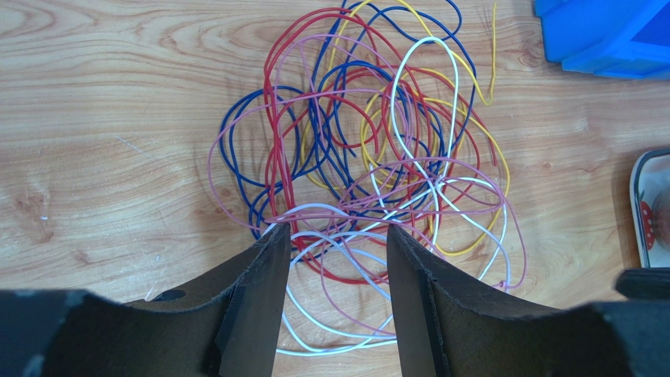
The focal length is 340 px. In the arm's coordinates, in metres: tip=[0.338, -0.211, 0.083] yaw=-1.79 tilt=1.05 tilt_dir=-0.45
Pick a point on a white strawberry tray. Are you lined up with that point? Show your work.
White strawberry tray: at (650, 178)
Going straight down, the gripper lands at: (308, 235)
Gap right in the image ~ 0.377 m
Gap up in the image ~ 0.060 m
Image right, in the arm's axes = (cos(yaw), sin(yaw)) = (cos(-1.79), sin(-1.79)) = (-0.217, -0.976)
Image up, in the arm's axes = (-sin(yaw), cos(yaw)) = (0.976, -0.217)
Move = gap right * image right + gap up * image up = 0.377 * (-0.217, -0.976) + 0.060 * (0.976, -0.217) = (-0.023, -0.381) m
Goal = tip + move = (0.338, -0.211) + (-0.023, -0.381) = (0.315, -0.592) m
Length of the move = sqrt((-0.023)**2 + (-0.381)**2) = 0.382 m
Lined up (within 0.02 m)? 0.382 >= 0.02, so no
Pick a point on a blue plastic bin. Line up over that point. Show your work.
Blue plastic bin: at (605, 34)
Going straight down, the gripper lands at: (308, 235)
Gap right in the image ~ 0.225 m
Gap up in the image ~ 0.155 m
Image right, in the arm's axes = (cos(yaw), sin(yaw)) = (cos(-1.79), sin(-1.79)) = (-0.217, -0.976)
Image up, in the arm's axes = (-sin(yaw), cos(yaw)) = (0.976, -0.217)
Move = gap right * image right + gap up * image up = 0.225 * (-0.217, -0.976) + 0.155 * (0.976, -0.217) = (0.102, -0.253) m
Goal = tip + move = (0.338, -0.211) + (0.102, -0.253) = (0.440, -0.464) m
Length of the move = sqrt(0.102**2 + (-0.253)**2) = 0.273 m
Lined up before the move (within 0.02 m)? 0.273 >= 0.02, so no
